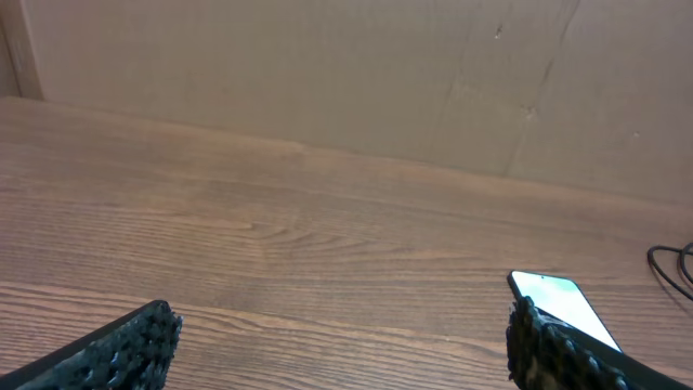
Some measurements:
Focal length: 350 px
distance from fingertips to the phone:
352 mm
